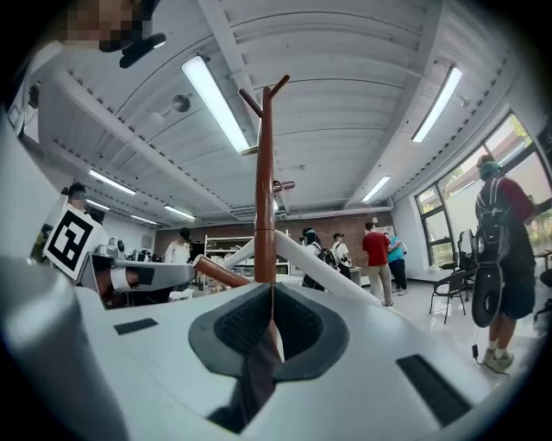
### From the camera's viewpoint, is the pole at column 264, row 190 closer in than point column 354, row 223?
yes

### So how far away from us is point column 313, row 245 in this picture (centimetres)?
approx. 181.9 centimetres

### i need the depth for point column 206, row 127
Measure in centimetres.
approx. 151.9 centimetres

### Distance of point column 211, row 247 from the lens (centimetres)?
approx. 425.4 centimetres

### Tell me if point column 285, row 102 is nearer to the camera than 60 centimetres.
no

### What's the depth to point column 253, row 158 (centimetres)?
approx. 226.8 centimetres

